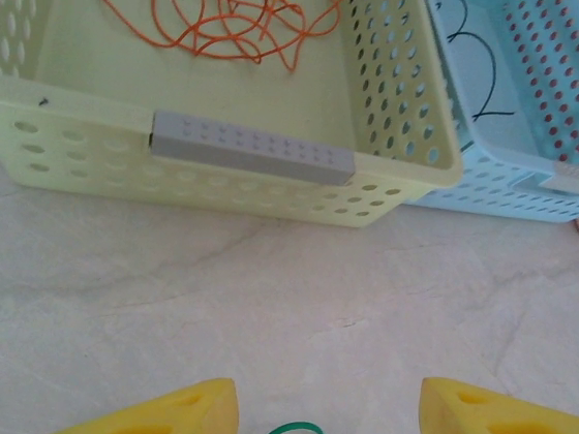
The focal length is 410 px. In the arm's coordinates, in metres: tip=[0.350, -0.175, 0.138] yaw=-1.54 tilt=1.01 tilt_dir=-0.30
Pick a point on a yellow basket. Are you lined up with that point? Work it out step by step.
Yellow basket: pixel (97, 99)
Going straight down, the gripper lands at: (210, 426)
Offset right in the picture ≈ -0.068 m
Offset up in the picture ≈ 0.092 m
Picture right, in the arm's axes = (cos(yaw), sin(yaw)) = (cos(-1.54), sin(-1.54)) = (0.031, -1.000)
Picture up, in the arm's axes = (-sin(yaw), cos(yaw)) = (1.000, 0.031)
Move = offset right × picture right + offset up × picture up = -0.068 × (0.031, -1.000) + 0.092 × (1.000, 0.031) = (0.090, 0.071) m
Goal = tip + move = (0.350, -0.175) + (0.090, 0.071) = (0.440, -0.104) m
Length of the move = √(0.090² + 0.071²) = 0.115 m
Lined up (within 0.02 m)? 0.115 ≥ 0.02, so no
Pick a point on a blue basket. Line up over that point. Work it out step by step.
Blue basket: pixel (556, 149)
Going straight down, the gripper lands at: (210, 426)
Offset right in the picture ≈ 0.285 m
Offset up in the picture ≈ 0.241 m
Picture right, in the arm's axes = (cos(yaw), sin(yaw)) = (cos(-1.54), sin(-1.54)) = (0.031, -1.000)
Picture up, in the arm's axes = (-sin(yaw), cos(yaw)) = (1.000, 0.031)
Move = offset right × picture right + offset up × picture up = 0.285 × (0.031, -1.000) + 0.241 × (1.000, 0.031) = (0.250, -0.278) m
Goal = tip + move = (0.350, -0.175) + (0.250, -0.278) = (0.600, -0.453) m
Length of the move = √(0.250² + (-0.278)²) = 0.374 m
Lined up to begin with (within 0.02 m)? 0.374 ≥ 0.02, so no
